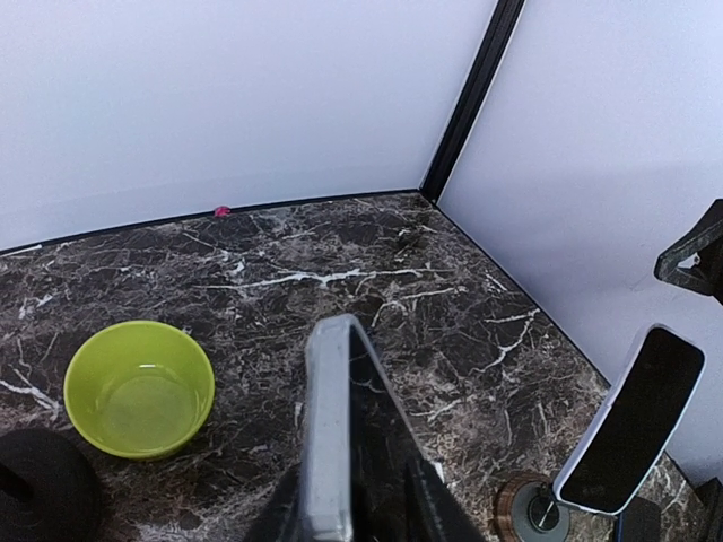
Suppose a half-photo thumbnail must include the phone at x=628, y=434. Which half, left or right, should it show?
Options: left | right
right
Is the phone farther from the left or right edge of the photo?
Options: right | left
left
